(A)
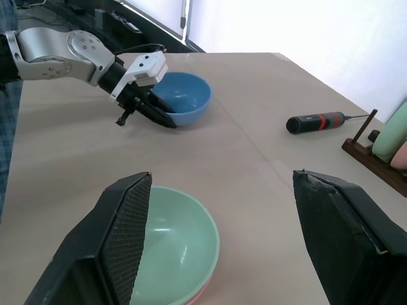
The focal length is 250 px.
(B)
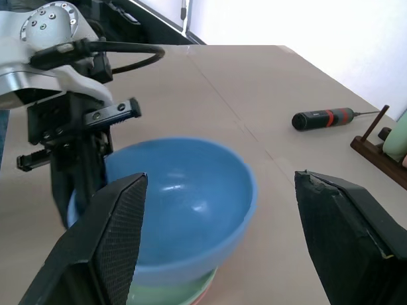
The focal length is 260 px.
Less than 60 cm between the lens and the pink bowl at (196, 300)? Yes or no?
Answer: yes
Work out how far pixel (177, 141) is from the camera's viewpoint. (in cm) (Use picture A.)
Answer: 44.6 cm
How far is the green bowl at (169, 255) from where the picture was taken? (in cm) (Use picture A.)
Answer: 28.9 cm
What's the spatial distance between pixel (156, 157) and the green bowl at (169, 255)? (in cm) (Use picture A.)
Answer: 16.4 cm
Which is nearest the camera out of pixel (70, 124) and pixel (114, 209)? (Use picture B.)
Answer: pixel (114, 209)
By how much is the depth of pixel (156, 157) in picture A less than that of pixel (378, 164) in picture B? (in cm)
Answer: 7.0 cm
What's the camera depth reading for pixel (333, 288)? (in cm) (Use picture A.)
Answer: 7.0 cm
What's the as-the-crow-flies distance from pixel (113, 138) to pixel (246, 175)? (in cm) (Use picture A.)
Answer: 22.7 cm
